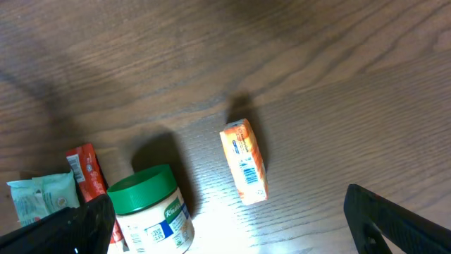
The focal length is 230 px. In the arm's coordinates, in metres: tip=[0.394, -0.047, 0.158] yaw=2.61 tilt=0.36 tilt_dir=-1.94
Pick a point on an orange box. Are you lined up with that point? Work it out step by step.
Orange box: at (240, 145)
Where the gripper would land: (231, 155)
Gap right in the image ~ 0.007 m
Gap up in the image ~ 0.009 m
Image right, in the arm's axes = (cos(yaw), sin(yaw)) = (cos(2.61), sin(2.61)) = (-0.862, 0.507)
Image up, in the arm's axes = (-sin(yaw), cos(yaw)) = (-0.507, -0.862)
Move = gap right * image right + gap up * image up = 0.007 * (-0.862, 0.507) + 0.009 * (-0.507, -0.862) = (-0.011, -0.004) m
Target = tip + move = (0.394, -0.047) + (-0.011, -0.004) = (0.383, -0.051) m
Length of the move = sqrt((-0.011)**2 + (-0.004)**2) = 0.012 m
Lined up (within 0.02 m)? 0.012 < 0.02, so yes
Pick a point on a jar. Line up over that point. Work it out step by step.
Jar: at (152, 215)
Where the gripper would land: (231, 155)
Gap right in the image ~ -0.071 m
Gap up in the image ~ -0.056 m
Image right, in the arm's axes = (cos(yaw), sin(yaw)) = (cos(2.61), sin(2.61)) = (-0.862, 0.507)
Image up, in the arm's axes = (-sin(yaw), cos(yaw)) = (-0.507, -0.862)
Move = gap right * image right + gap up * image up = -0.071 * (-0.862, 0.507) + (-0.056) * (-0.507, -0.862) = (0.090, 0.012) m
Target = tip + move = (0.394, -0.047) + (0.090, 0.012) = (0.484, -0.035) m
Length of the move = sqrt(0.090**2 + 0.012**2) = 0.091 m
Lined up before moving (within 0.02 m)? 0.091 >= 0.02, so no
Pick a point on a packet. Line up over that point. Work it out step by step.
Packet: at (44, 194)
Where the gripper would land: (231, 155)
Gap right in the image ~ -0.216 m
Gap up in the image ~ -0.057 m
Image right, in the arm's axes = (cos(yaw), sin(yaw)) = (cos(2.61), sin(2.61)) = (-0.862, 0.507)
Image up, in the arm's axes = (-sin(yaw), cos(yaw)) = (-0.507, -0.862)
Move = gap right * image right + gap up * image up = -0.216 * (-0.862, 0.507) + (-0.057) * (-0.507, -0.862) = (0.215, -0.060) m
Target = tip + move = (0.394, -0.047) + (0.215, -0.060) = (0.609, -0.107) m
Length of the move = sqrt(0.215**2 + (-0.060)**2) = 0.223 m
Lined up before moving (within 0.02 m)? 0.223 >= 0.02, so no
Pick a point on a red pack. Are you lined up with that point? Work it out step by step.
Red pack: at (82, 159)
Where the gripper would land: (231, 155)
Gap right in the image ~ -0.176 m
Gap up in the image ~ -0.018 m
Image right, in the arm's axes = (cos(yaw), sin(yaw)) = (cos(2.61), sin(2.61)) = (-0.862, 0.507)
Image up, in the arm's axes = (-sin(yaw), cos(yaw)) = (-0.507, -0.862)
Move = gap right * image right + gap up * image up = -0.176 * (-0.862, 0.507) + (-0.018) * (-0.507, -0.862) = (0.161, -0.074) m
Target = tip + move = (0.394, -0.047) + (0.161, -0.074) = (0.555, -0.121) m
Length of the move = sqrt(0.161**2 + (-0.074)**2) = 0.177 m
Lined up (within 0.02 m)? 0.177 >= 0.02, so no
